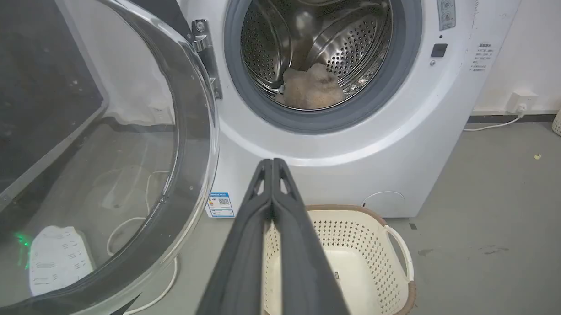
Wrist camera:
delta depth the spot at [275, 84] vs the spot at [420, 234]? Round it. Say it as you would aloud.
Fifteen centimetres
How far off is the spot at [415, 194] from whoever took this picture? Round it. Say it as you would aloud.
Fifty-nine centimetres
depth of the spot at [386, 56]
Round it. Say it as you would aloud.
Forty-two centimetres
